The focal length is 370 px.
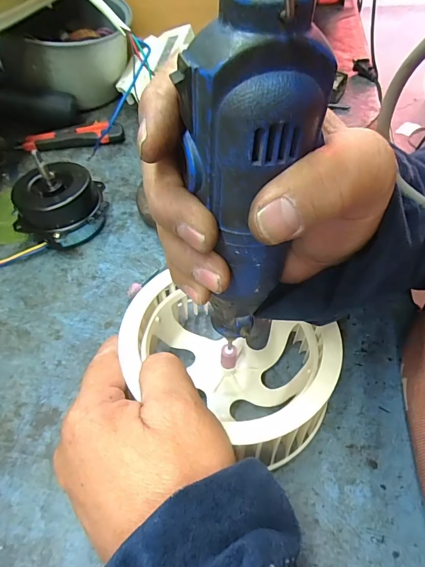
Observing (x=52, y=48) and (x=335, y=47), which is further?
(x=335, y=47)

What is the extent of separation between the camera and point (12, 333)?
1.090 ft

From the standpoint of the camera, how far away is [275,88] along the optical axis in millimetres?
113

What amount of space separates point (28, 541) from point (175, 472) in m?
0.141

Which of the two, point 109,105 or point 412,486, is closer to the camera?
point 412,486

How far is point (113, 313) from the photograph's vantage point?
13.26 inches

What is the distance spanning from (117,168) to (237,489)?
428mm

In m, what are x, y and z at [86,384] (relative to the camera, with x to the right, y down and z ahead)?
(-0.067, 0.054, 0.198)

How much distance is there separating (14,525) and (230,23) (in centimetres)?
29.3

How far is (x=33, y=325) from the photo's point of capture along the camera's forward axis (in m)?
0.337

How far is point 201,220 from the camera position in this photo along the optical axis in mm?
143

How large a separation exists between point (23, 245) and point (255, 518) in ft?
1.180

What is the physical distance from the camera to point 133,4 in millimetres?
658

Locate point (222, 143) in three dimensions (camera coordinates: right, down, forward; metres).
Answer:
(0.003, -0.047, 0.125)

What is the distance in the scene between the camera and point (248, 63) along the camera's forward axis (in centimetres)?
11.0

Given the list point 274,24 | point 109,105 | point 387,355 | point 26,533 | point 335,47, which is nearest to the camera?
point 274,24

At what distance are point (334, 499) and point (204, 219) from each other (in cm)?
19.7

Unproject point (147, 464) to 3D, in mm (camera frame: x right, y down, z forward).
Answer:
(-28, 79, 163)

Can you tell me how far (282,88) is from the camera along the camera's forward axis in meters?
0.113

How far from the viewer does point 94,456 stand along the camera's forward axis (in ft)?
0.558

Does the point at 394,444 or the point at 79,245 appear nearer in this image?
the point at 394,444

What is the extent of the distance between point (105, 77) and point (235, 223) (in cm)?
54.8

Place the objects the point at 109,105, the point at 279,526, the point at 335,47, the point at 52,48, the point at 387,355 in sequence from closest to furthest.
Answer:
the point at 279,526, the point at 387,355, the point at 52,48, the point at 109,105, the point at 335,47
